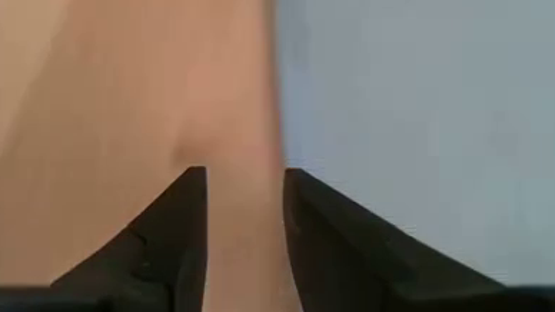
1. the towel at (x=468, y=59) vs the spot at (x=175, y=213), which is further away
the towel at (x=468, y=59)
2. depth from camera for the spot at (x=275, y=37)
14.8 centimetres
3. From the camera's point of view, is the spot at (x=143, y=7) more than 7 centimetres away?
yep
